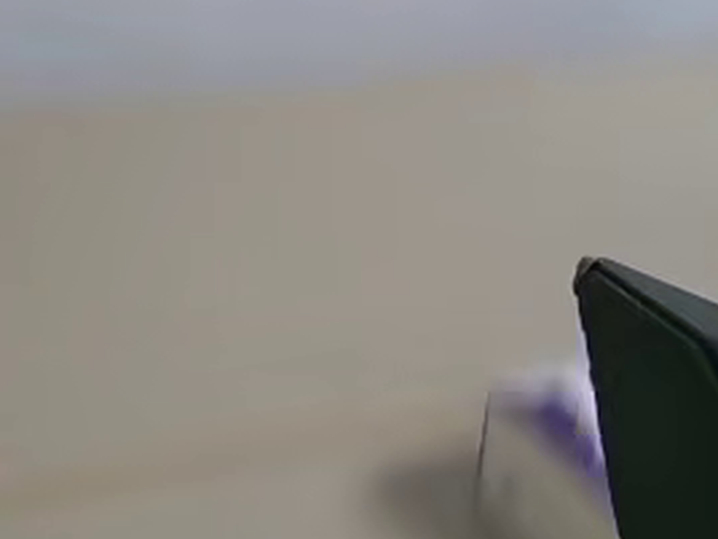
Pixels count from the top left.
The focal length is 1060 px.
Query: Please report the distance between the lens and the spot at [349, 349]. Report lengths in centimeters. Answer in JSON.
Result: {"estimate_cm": 60.9}
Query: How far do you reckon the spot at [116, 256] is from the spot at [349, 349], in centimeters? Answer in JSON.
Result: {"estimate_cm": 18.3}
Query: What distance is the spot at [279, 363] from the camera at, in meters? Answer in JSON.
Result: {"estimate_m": 0.591}
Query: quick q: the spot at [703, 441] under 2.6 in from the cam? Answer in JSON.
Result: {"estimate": false}
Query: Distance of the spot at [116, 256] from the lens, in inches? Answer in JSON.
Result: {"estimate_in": 27.2}
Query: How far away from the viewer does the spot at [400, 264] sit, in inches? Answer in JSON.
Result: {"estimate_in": 28.0}
